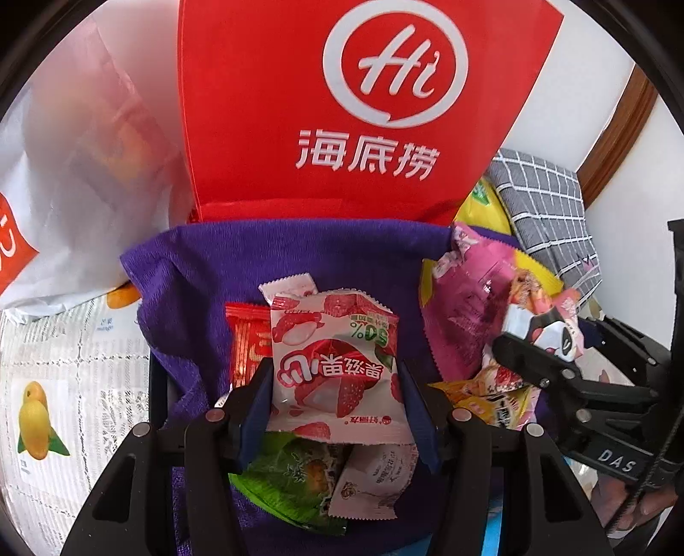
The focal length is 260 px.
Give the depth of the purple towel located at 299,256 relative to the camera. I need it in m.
0.188 m
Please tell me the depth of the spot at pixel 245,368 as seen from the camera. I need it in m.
0.130 m
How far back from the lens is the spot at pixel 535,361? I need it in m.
0.100 m
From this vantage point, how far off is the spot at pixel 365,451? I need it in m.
0.110 m
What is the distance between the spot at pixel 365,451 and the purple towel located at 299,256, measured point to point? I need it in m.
0.135 m
